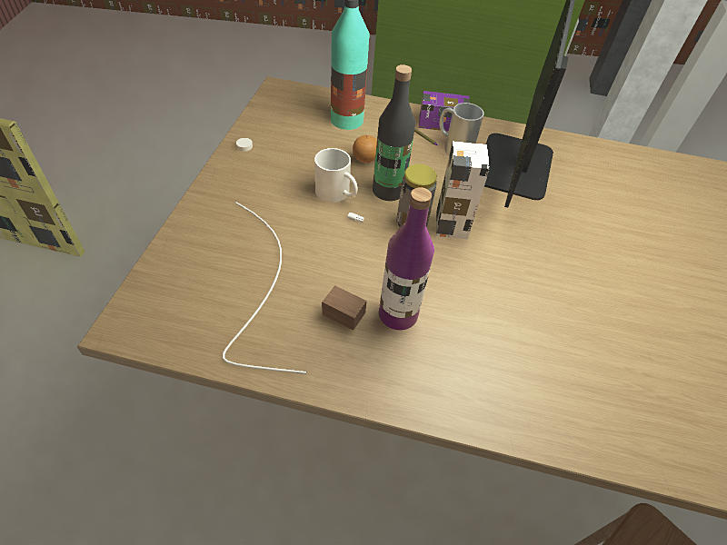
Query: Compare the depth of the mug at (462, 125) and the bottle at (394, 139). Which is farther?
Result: The mug.
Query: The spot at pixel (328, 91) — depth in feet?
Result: 4.8 feet.
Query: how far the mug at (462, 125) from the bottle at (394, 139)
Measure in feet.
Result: 0.8 feet.
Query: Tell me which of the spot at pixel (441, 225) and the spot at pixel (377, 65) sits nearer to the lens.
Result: The spot at pixel (441, 225).
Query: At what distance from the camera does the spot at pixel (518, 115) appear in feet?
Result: 8.4 feet.
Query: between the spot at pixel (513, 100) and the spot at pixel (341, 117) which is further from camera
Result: The spot at pixel (513, 100).
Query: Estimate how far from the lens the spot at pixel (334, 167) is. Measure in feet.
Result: 3.9 feet.
